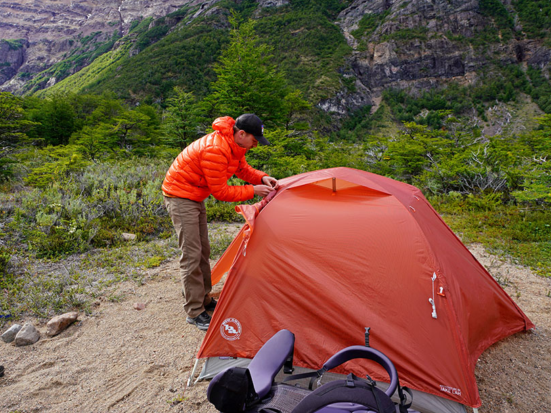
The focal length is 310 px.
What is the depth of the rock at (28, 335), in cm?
354.9
